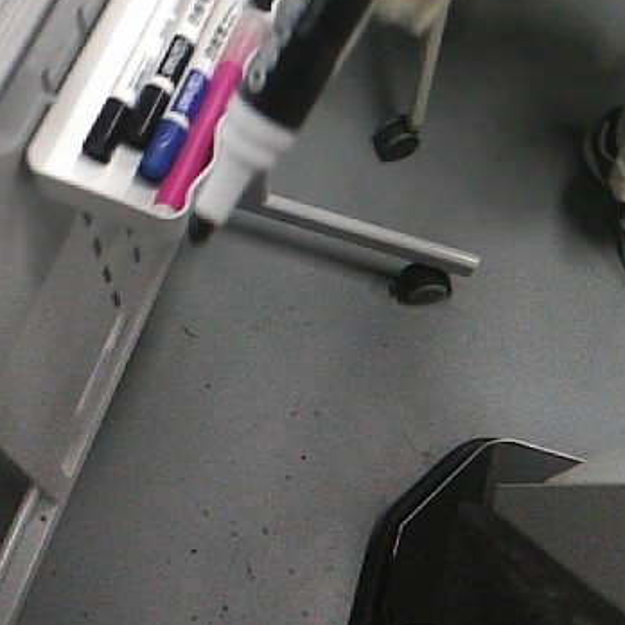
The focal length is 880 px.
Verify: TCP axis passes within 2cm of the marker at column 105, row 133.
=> no
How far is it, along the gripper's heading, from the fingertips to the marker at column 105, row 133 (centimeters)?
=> approx. 35.5cm
